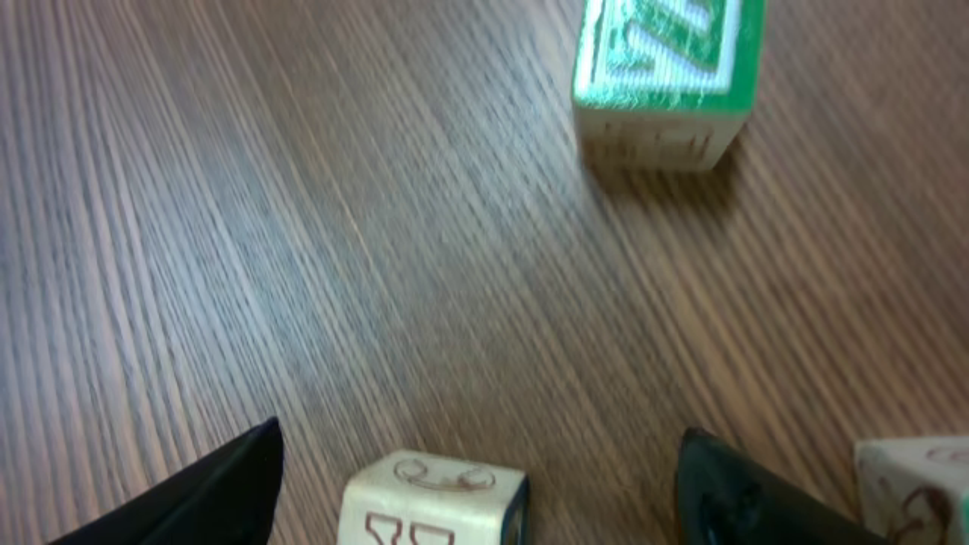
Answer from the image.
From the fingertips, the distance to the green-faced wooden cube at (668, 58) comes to 79mm.
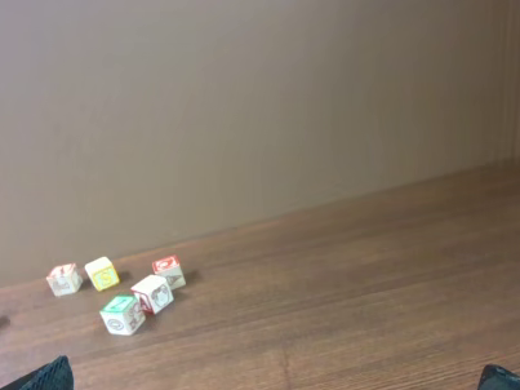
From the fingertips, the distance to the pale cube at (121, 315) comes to 374mm.
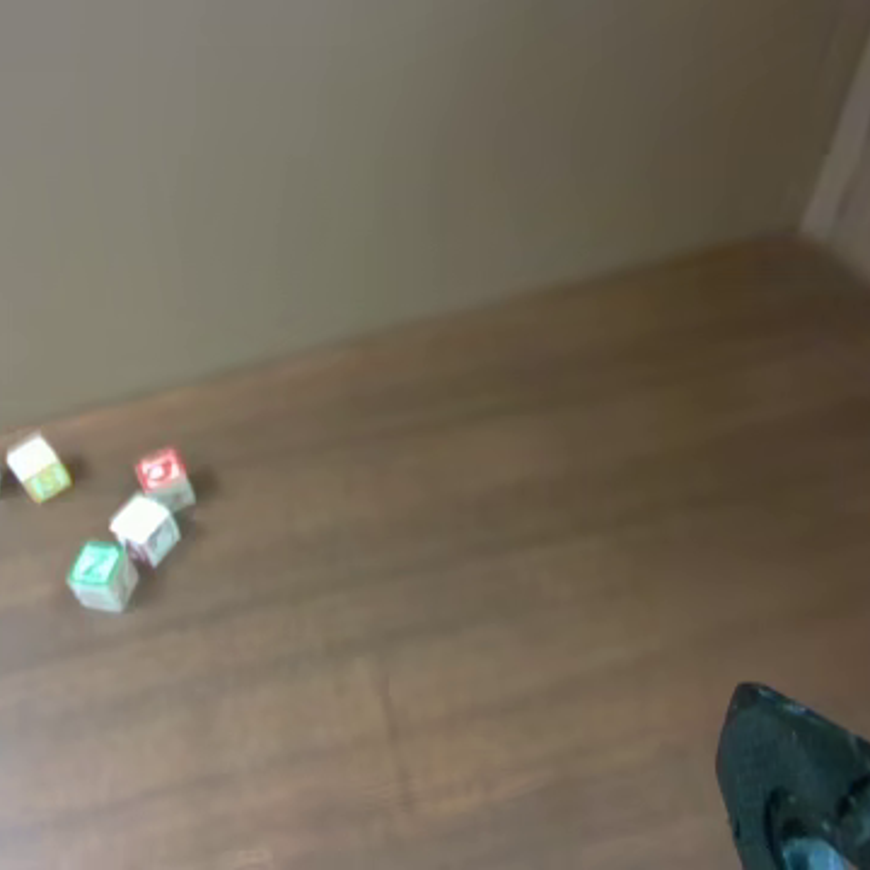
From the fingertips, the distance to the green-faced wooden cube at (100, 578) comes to 425mm.
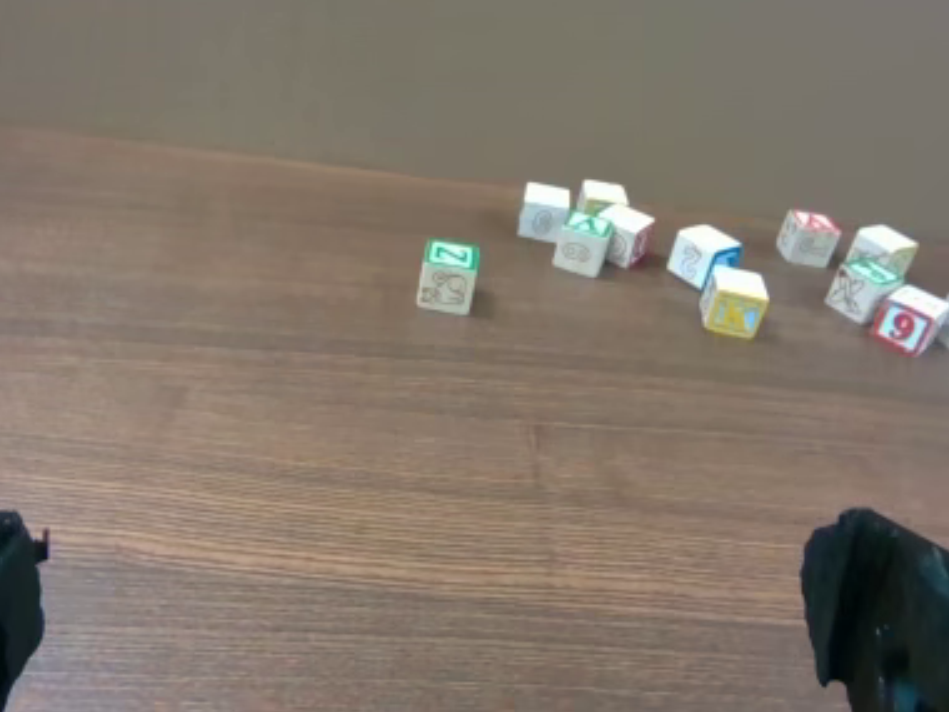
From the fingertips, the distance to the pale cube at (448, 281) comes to 364mm.
